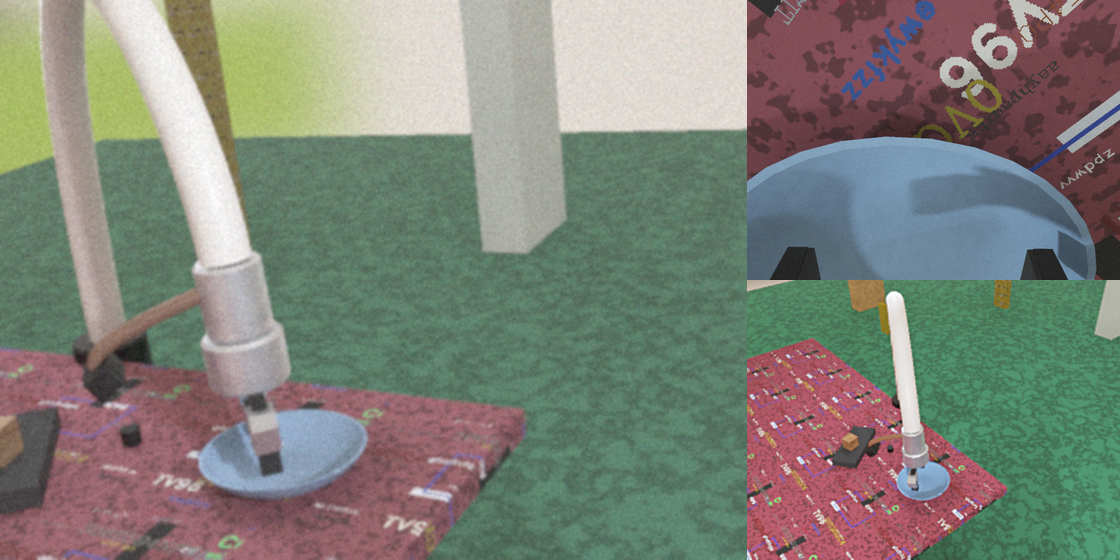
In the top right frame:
How much extra depth does the bowl @ (907, 217) have over point (821, 77)?
Options: 3.1 centimeters | 6.1 centimeters | 11.9 centimeters
Answer:
3.1 centimeters
Point (804, 134) — depth?
Options: 13.4 centimeters | 6.9 centimeters
Answer:
13.4 centimeters
How far away from the viewer does point (841, 229) sit?
Options: 33.2 centimeters | 7.3 centimeters | 3.4 centimeters | 15.6 centimeters
Answer:
15.6 centimeters
how far apart point (868, 38) and the bowl @ (907, 217)
Options: 2.4 centimeters | 3.5 centimeters | 7.7 centimeters | 5.2 centimeters
Answer:
7.7 centimeters
Where along the depth axis is point (821, 63), counting from the camera?
Options: 11.9 centimeters | 18.5 centimeters
Answer:
11.9 centimeters
how far point (991, 30) from point (845, 5)
Options: 4.6 centimeters | 7.3 centimeters
Answer:
4.6 centimeters
